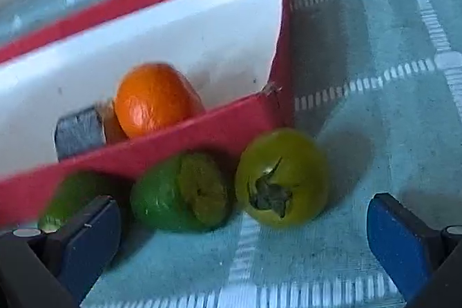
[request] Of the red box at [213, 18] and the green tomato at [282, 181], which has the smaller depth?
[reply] the green tomato
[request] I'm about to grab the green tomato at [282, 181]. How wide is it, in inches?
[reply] around 1.2 inches
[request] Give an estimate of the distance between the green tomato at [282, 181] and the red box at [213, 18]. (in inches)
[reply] around 8.0 inches
